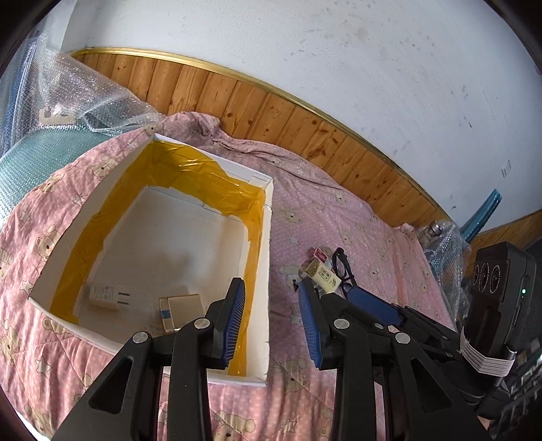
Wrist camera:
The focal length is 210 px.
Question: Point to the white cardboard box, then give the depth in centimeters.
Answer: <264, 258>, 23 centimeters

